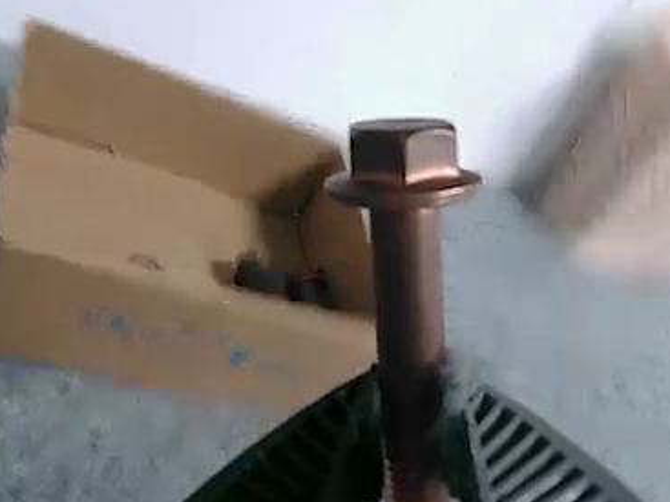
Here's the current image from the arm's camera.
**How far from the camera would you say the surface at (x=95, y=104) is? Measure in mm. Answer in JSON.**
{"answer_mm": 406}

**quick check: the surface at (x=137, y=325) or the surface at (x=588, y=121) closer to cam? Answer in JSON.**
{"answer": "surface at (x=137, y=325)"}

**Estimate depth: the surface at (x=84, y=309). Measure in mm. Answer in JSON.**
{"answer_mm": 289}

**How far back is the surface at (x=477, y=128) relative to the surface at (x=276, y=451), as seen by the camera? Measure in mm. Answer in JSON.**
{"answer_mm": 525}

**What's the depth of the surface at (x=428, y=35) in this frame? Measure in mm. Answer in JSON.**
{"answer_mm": 565}

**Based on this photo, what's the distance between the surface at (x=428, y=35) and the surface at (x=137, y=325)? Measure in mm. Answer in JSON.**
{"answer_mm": 346}

